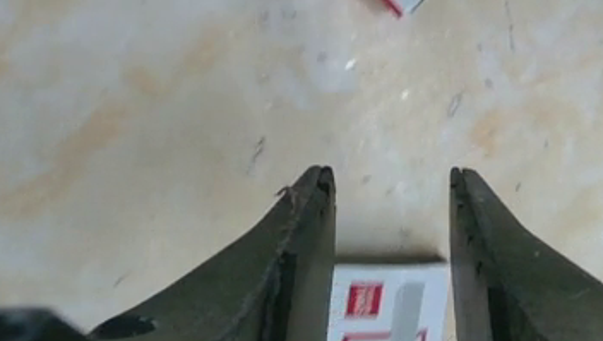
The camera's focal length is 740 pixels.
(1) Compute the depth of point x=504, y=131 in camera coordinates.
Solution: approximately 22.7 centimetres
(2) Which one is closer up, point x=278, y=242 or point x=352, y=278?
Solution: point x=278, y=242
(3) How far is point x=391, y=28 located from point x=208, y=245?
Solution: approximately 7.9 centimetres
(4) Estimate depth: point x=413, y=173.
Solution: approximately 22.1 centimetres
(5) Please tell me the depth of point x=391, y=28 as seen from the camera.
Solution: approximately 20.8 centimetres
(6) what is distance of point x=29, y=244 to the camera
Solution: approximately 19.4 centimetres
(7) Need depth of point x=208, y=245 from the camera.
Solution: approximately 20.8 centimetres
(8) Estimate the distance that separates point x=413, y=173 and point x=504, y=131.
Solution: approximately 3.3 centimetres
